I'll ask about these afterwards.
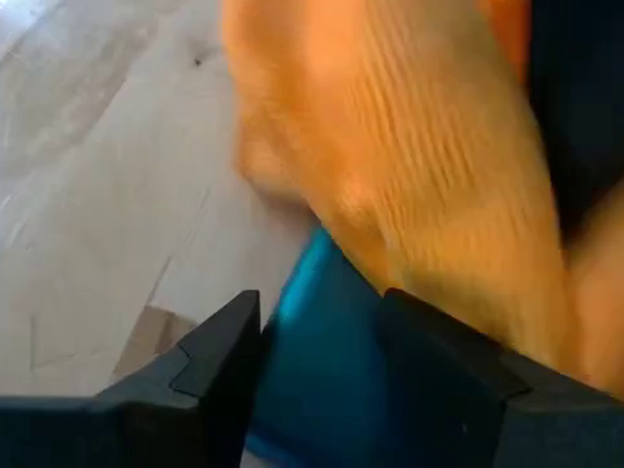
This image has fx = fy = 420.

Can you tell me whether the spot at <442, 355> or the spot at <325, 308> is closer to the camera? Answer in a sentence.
The spot at <442, 355> and the spot at <325, 308> differ in depth, and the closer of them is the spot at <442, 355>.
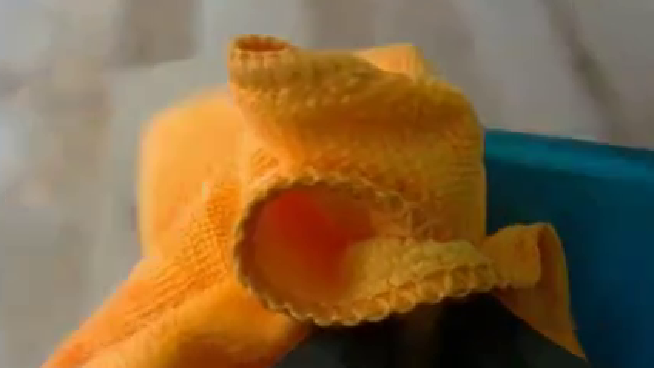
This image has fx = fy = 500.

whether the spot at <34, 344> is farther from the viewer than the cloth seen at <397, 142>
yes
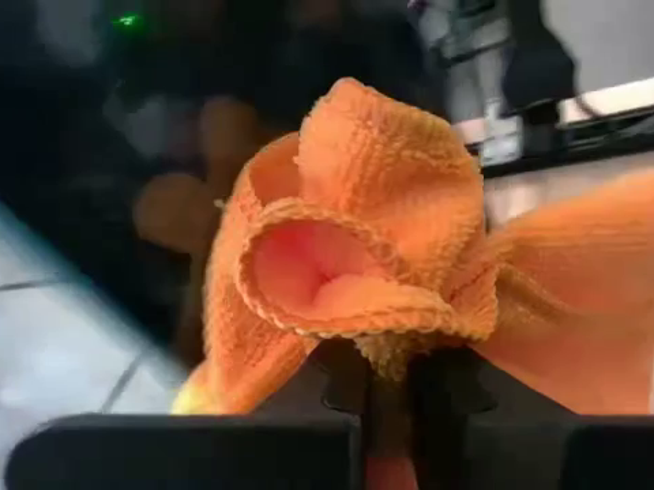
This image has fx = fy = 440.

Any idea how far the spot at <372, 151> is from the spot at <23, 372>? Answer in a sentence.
The straight-line distance between the spot at <372, 151> and the spot at <23, 372> is 3102 millimetres.
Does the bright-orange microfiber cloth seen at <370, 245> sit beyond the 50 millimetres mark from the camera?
yes
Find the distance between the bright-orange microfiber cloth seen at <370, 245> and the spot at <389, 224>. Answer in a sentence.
The Euclidean distance from the bright-orange microfiber cloth seen at <370, 245> to the spot at <389, 224> measures 9 millimetres.
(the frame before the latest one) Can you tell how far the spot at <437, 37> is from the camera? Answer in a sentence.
From the lens, the spot at <437, 37> is about 232 millimetres away.
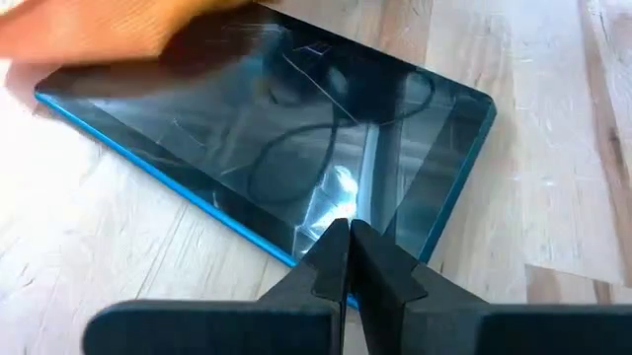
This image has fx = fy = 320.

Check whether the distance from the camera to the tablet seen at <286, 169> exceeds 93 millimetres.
yes
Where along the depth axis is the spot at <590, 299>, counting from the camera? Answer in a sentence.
From where the picture was taken, the spot at <590, 299> is about 102 millimetres away.
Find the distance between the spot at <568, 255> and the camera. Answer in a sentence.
The camera is separated from the spot at <568, 255> by 108 millimetres.
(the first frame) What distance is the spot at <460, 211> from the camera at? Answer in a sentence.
Measured from the camera, the spot at <460, 211> is 96 millimetres away.
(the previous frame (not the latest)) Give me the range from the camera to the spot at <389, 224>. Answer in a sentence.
The camera sees the spot at <389, 224> at a depth of 91 millimetres.
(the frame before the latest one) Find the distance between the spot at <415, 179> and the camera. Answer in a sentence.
The distance between the lens and the spot at <415, 179> is 92 millimetres.
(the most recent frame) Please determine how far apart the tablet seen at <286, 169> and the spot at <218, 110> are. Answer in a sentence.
The direct distance between the tablet seen at <286, 169> and the spot at <218, 110> works out to 41 millimetres.
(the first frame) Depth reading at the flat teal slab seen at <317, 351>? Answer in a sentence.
The z-distance from the camera to the flat teal slab seen at <317, 351> is 95 millimetres.
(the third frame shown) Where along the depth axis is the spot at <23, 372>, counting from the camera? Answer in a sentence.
The range from the camera to the spot at <23, 372> is 2553 millimetres.
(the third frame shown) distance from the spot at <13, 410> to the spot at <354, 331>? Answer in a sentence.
The straight-line distance between the spot at <13, 410> and the spot at <354, 331> is 2903 millimetres.
